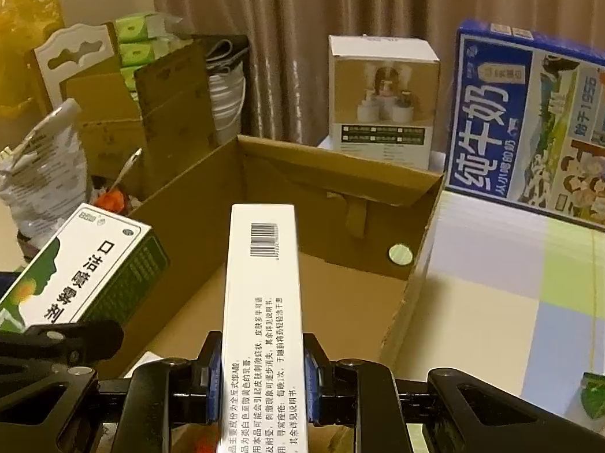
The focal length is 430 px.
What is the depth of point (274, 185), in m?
0.43
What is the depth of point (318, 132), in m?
1.62
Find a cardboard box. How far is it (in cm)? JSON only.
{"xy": [382, 79], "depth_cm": 47.1}
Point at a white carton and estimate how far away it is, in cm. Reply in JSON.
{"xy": [263, 399], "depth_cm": 11.0}
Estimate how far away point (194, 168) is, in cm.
37.6
